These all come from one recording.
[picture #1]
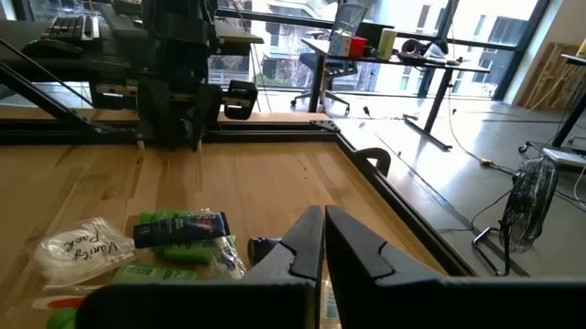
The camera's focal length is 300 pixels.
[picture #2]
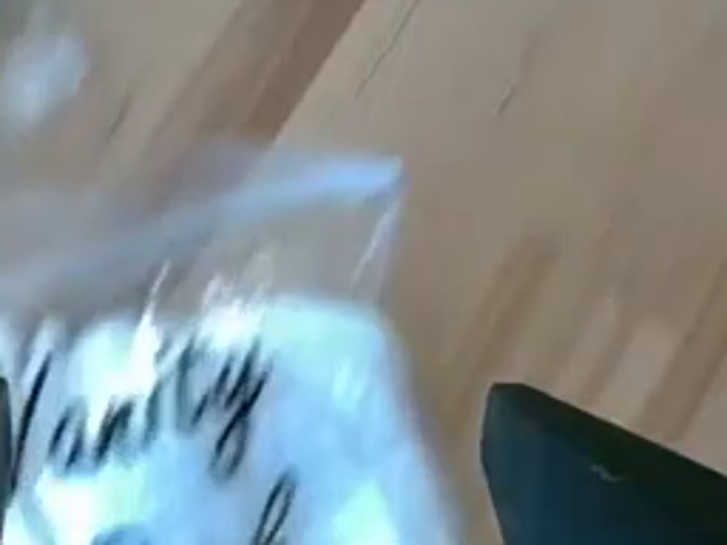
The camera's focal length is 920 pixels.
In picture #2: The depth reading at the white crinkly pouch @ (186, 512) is twelve centimetres.
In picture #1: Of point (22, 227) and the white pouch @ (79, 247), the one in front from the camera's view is the white pouch @ (79, 247).
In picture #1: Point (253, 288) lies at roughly four centimetres from the camera.
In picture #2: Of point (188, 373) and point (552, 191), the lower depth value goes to point (188, 373).
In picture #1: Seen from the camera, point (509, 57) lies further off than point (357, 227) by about four hundred thirty centimetres.
